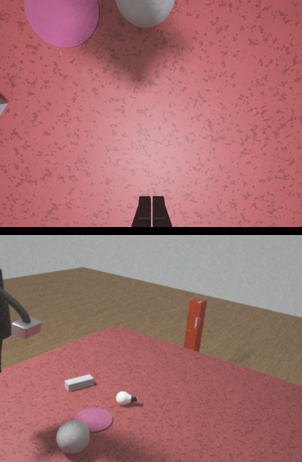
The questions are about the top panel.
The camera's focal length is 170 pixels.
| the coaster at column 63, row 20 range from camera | 21.8 centimetres |
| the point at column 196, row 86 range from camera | 24.3 centimetres |
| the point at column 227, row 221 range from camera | 28.5 centimetres |
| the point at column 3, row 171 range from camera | 25.5 centimetres |
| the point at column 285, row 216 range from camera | 28.7 centimetres |
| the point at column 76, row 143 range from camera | 25.2 centimetres |
